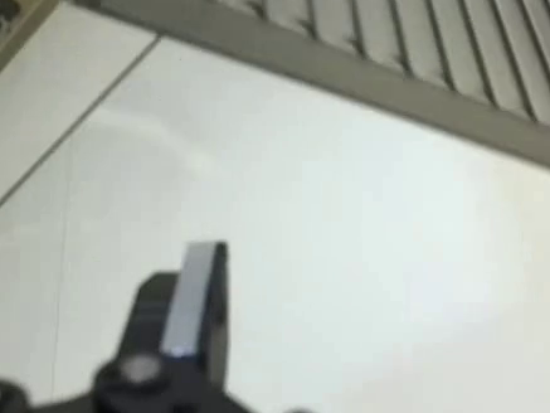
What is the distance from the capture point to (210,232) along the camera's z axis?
3.332 feet

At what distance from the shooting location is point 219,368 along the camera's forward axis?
130 millimetres

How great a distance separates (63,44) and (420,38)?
1.513 metres

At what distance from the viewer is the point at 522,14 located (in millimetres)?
260

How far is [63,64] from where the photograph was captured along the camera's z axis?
5.280ft

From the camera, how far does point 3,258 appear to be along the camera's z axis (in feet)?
4.723

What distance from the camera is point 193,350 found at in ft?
0.410

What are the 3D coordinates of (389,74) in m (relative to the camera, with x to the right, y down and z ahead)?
(0.026, -0.030, 0.207)

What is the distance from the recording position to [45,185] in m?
1.448

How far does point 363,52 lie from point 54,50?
1570 millimetres

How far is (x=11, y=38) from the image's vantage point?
77.04 inches

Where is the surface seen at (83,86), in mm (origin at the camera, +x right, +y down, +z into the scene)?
(-309, -196, 1499)

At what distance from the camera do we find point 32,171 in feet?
4.964

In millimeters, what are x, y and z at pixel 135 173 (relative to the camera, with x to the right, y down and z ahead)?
(-183, -45, 1220)
